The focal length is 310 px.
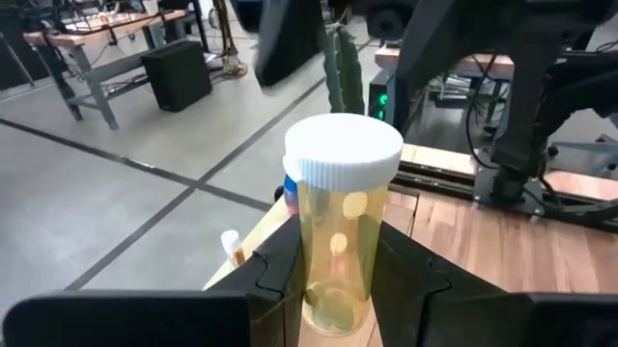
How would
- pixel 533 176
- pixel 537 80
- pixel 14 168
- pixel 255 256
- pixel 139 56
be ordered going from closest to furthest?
pixel 255 256 → pixel 537 80 → pixel 533 176 → pixel 14 168 → pixel 139 56

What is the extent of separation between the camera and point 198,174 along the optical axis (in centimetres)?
224.6

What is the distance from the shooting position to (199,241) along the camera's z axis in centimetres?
173.0

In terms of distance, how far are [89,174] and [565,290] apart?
2.777 m

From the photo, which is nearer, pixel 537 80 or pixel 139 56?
pixel 537 80

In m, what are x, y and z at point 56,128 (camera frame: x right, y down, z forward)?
(-2.446, -0.457, 2.973)

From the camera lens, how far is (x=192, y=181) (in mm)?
2176

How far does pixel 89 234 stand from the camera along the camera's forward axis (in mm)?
1826

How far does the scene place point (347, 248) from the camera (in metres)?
0.082

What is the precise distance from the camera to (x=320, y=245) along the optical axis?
0.272ft

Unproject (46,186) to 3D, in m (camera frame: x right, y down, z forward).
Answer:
(-1.909, 0.076, 2.235)

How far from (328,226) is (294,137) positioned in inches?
0.95

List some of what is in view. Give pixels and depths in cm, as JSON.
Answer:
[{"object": "yellow bottle", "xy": [340, 226], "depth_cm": 7.9}]

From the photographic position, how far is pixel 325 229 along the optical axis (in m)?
0.080

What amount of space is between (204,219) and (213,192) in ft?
0.824

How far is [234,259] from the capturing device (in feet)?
1.140

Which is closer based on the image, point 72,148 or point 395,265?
point 395,265

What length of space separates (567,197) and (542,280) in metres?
0.222
